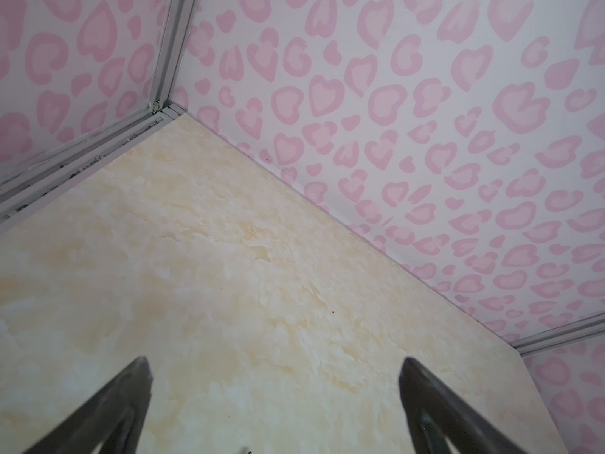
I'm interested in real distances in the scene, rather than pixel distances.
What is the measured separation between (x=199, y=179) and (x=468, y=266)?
70.8 centimetres

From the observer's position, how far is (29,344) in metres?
0.20

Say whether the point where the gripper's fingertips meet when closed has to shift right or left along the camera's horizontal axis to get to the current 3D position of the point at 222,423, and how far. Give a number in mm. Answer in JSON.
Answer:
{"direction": "left", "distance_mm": 72}

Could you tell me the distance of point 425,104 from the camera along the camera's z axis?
1.710 feet

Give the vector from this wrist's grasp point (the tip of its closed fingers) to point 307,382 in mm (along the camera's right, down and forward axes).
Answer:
(16, 144, 252)

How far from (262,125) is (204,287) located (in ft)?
1.24

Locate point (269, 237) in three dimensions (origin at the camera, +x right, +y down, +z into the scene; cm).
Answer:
(-6.5, 1.8, 46.3)

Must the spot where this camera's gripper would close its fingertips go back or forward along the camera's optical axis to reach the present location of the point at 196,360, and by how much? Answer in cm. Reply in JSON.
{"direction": "forward", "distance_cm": 18.0}

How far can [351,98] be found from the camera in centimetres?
52.4

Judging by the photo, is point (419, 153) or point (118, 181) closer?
point (118, 181)

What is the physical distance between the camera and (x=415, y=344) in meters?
0.55

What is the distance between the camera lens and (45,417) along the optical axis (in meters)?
0.18

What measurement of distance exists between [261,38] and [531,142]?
553mm

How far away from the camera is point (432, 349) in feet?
1.87

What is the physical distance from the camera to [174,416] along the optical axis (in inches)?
9.23

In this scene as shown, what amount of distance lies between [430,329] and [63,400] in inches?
25.61

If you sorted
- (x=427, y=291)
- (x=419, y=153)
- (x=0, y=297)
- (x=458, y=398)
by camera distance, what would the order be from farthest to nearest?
(x=427, y=291)
(x=419, y=153)
(x=0, y=297)
(x=458, y=398)

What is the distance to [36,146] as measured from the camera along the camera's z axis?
0.31 meters

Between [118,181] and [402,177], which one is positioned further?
[402,177]

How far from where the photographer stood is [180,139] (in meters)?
0.47

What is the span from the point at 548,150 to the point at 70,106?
33.01 inches

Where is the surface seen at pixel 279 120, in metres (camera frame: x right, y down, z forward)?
(-0.054, -0.221, 0.559)

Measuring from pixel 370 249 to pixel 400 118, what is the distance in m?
0.29

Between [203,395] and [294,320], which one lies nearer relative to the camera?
[203,395]

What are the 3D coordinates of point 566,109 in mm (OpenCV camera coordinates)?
(464, -194, 512)

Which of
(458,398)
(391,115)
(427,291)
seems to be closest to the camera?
(458,398)

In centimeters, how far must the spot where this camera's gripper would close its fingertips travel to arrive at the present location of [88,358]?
23.4
